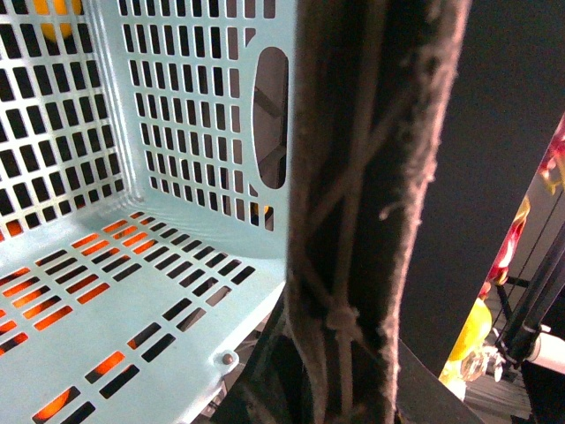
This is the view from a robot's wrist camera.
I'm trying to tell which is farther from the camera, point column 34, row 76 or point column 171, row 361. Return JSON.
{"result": "point column 34, row 76"}
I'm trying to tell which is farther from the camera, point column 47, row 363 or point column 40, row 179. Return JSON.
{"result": "point column 40, row 179"}
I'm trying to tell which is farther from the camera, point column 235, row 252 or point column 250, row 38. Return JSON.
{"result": "point column 235, row 252"}
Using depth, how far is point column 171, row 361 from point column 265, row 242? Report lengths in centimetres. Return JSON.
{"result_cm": 12.1}
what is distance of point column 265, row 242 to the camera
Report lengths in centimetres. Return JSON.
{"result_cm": 30.4}
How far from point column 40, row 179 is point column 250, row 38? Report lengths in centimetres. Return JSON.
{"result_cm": 20.7}
